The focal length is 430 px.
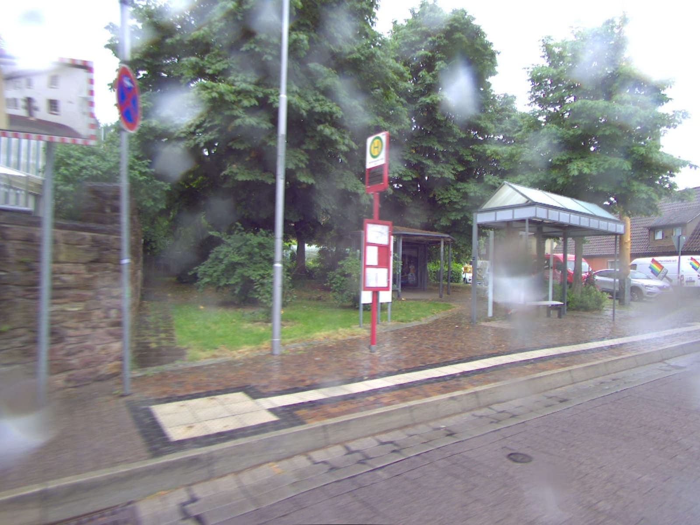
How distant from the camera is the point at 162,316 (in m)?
9.01

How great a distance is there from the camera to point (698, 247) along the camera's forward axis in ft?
97.2

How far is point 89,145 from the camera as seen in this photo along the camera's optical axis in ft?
13.0

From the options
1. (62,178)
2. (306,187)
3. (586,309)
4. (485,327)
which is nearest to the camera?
(485,327)

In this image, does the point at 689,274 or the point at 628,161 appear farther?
the point at 689,274

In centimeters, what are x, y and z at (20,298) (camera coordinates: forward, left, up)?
(400, 309, -33)

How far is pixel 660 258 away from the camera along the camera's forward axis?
27.5 meters

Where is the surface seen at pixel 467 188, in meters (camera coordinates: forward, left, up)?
(19.91, -5.39, 3.27)

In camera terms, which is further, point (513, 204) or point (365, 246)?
point (513, 204)

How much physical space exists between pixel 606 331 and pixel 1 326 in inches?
385

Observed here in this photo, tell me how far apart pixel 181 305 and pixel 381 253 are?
231 inches

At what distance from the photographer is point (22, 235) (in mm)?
4028

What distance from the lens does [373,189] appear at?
672 centimetres

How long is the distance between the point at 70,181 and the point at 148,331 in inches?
251

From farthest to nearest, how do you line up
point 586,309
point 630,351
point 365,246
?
1. point 586,309
2. point 630,351
3. point 365,246

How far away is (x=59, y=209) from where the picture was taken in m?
13.6

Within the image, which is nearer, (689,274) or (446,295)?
(446,295)

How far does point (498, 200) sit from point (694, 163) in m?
5.87

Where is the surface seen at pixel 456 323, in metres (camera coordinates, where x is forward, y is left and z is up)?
(9.41, -2.33, -1.27)

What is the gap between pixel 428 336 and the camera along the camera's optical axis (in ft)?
25.1

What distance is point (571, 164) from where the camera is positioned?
1215 cm

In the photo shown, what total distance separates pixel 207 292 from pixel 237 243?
7.88 ft

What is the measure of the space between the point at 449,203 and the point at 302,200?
813 centimetres
